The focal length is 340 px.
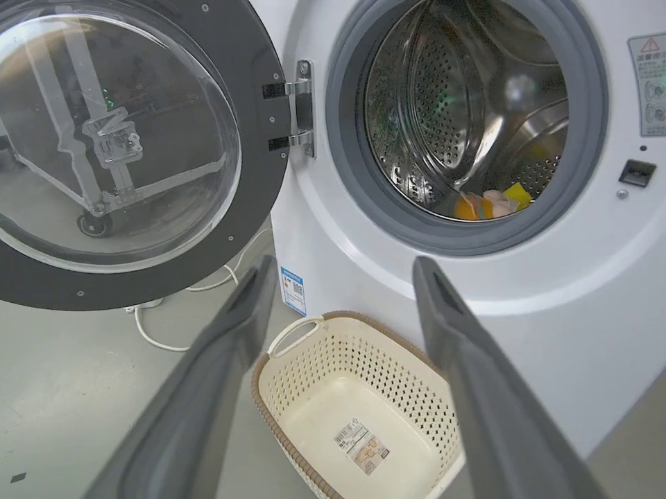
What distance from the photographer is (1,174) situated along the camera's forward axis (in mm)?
328

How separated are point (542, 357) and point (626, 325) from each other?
108 millimetres

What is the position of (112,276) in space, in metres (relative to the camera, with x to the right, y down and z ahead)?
(-0.299, 0.036, 0.457)

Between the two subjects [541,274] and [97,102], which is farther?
[541,274]

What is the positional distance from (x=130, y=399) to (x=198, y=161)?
527 millimetres

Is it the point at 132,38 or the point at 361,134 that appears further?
the point at 361,134

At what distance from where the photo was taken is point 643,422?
0.590 meters

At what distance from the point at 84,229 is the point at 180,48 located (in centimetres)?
22.4

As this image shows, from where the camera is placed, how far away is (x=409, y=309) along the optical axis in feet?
1.787

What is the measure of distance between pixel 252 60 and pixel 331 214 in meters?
0.265

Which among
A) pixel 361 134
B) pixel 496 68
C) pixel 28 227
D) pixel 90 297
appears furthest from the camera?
pixel 496 68

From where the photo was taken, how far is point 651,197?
11.60 inches

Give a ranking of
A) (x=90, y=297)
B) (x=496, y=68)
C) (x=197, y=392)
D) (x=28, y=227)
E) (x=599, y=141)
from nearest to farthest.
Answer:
1. (x=197, y=392)
2. (x=599, y=141)
3. (x=28, y=227)
4. (x=90, y=297)
5. (x=496, y=68)

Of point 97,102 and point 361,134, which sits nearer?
point 97,102

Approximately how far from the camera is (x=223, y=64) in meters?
0.416

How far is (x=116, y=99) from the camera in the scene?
0.338 meters

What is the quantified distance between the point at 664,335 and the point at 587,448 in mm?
204

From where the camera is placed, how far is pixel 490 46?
648 millimetres

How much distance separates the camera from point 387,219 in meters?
0.522

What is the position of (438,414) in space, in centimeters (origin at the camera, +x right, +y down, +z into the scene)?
(17.0, 26.7, 54.2)

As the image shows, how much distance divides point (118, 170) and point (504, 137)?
0.709m

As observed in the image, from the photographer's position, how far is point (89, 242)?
384mm

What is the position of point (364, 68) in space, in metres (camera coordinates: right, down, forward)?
(0.044, -0.252, 0.467)
